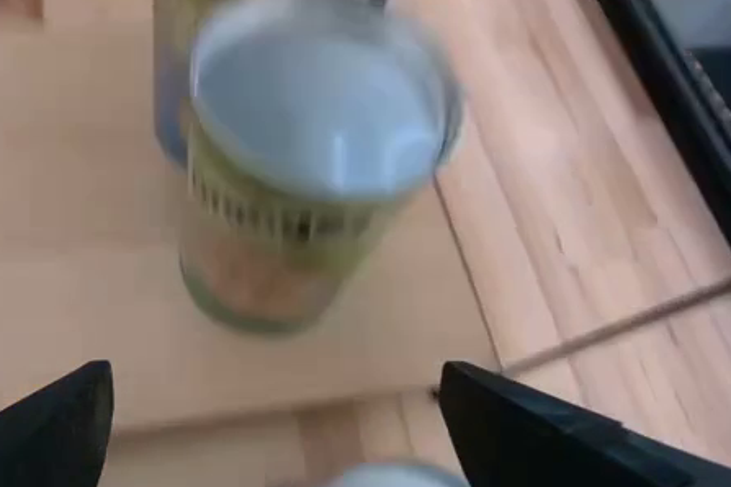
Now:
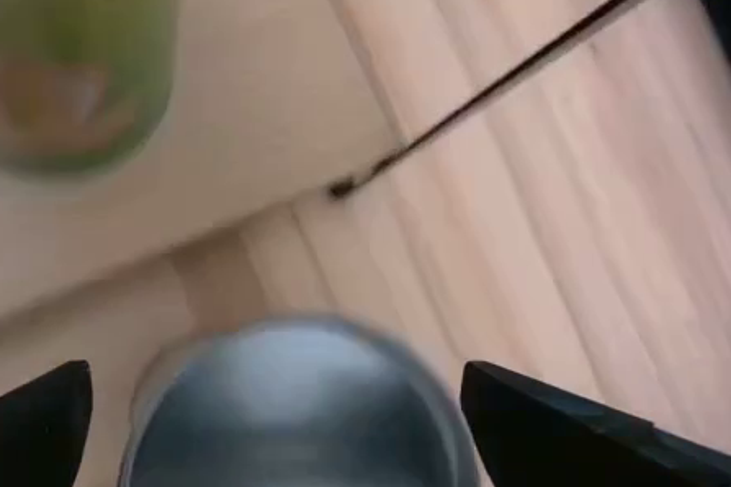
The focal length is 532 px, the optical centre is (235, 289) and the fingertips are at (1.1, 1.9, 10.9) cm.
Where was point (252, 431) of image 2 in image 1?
out of view
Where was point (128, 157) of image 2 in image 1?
[298, 333]
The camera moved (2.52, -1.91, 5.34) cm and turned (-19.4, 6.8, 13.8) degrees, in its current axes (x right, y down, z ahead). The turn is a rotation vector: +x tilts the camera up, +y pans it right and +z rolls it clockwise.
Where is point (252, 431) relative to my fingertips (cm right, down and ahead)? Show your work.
Match in image 1: out of view, so can't triangulate
Depth by eye ~ 10.3 cm
Right of the camera = (x - centre x) * depth / focal length = (252 - 235) * 10.3 / 532 = 0.3 cm
Down from the camera = (y - centre y) * depth / focal length = (431 - 289) * 10.3 / 532 = 2.7 cm
Offset = (right, down, depth) - fingertips = (0.3, 2.7, 10.3) - (1.1, 1.9, 10.9) = (-0.8, 0.8, -0.6) cm
Between the fingers? yes
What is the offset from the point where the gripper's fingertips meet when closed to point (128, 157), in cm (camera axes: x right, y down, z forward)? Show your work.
Match in image 1: (298, 333)
Lens distortion: small
With the camera's turn undone = (298, 333) rotated by (19.4, -6.8, -13.8) degrees = (222, 142)
Parallax in x = 222 - 128 = 94 px
Pixels from centre = 222 - 235 = -13 px
Depth = (focal length * move right - pixels from centre * move ahead) / parallax = (532 * 2.52 - (-13) * 5.34) / 94 = (1340.64 - (-69.42)) / 94 = 1410.06 / 94 = 15.0 cm
Right of the camera = (x - centre x) * depth / focal length = (128 - 235) * 15.0 / 532 = -3.0 cm
Down from the camera = (y - centre y) * depth / focal length = (157 - 289) * 15.0 / 532 = -3.7 cm
Offset = (right, down, depth) - fingertips = (-3.0, -3.7, 15.0) - (1.1, 1.9, 10.9) = (-4.1, -5.6, 4.1) cm
Between the fingers? no
